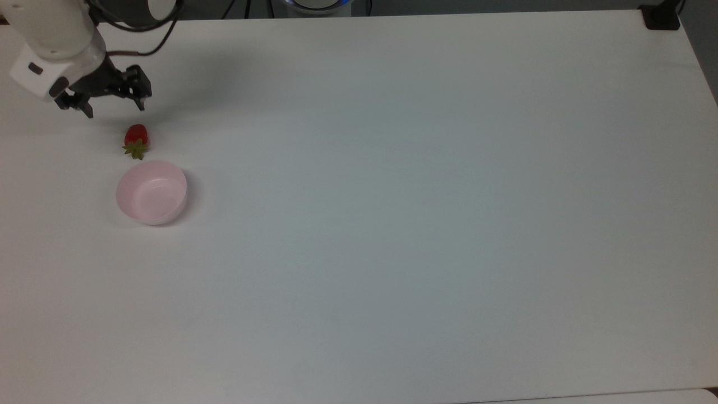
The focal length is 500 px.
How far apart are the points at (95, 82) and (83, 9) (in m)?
0.112
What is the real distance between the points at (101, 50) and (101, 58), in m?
0.012
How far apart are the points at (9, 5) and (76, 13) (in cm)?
7.5
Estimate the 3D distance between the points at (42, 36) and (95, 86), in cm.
13.7
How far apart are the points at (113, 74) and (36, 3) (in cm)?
19.9
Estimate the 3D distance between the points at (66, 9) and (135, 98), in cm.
24.5
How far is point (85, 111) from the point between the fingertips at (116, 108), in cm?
5.1
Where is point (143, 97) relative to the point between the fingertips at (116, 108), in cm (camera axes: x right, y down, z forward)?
5.5, -1.6, -1.4
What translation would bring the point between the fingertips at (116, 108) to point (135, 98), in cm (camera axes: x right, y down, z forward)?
5.1, -1.0, -3.8
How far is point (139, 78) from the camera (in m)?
0.801
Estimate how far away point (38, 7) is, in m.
0.583
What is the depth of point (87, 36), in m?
0.671
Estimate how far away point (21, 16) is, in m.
0.586
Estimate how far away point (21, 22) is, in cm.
59.6
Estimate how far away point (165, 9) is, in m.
0.653
